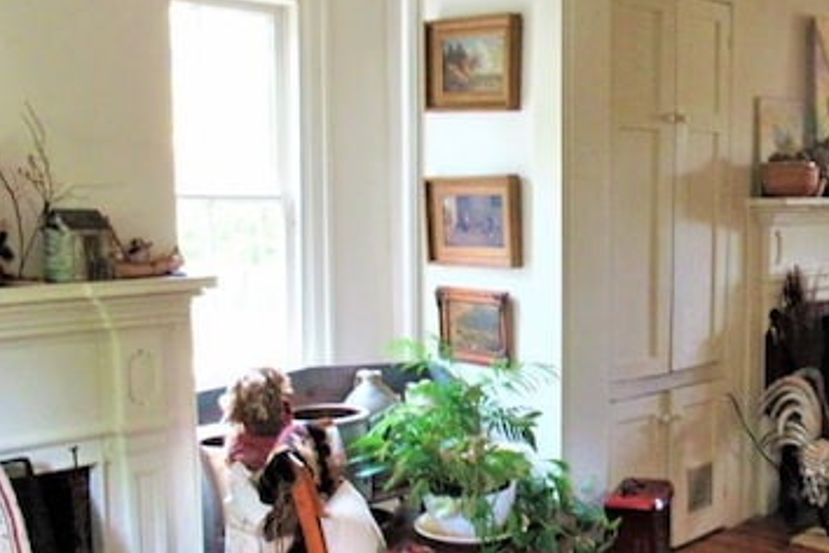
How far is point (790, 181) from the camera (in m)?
4.496
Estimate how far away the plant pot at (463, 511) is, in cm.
322.7
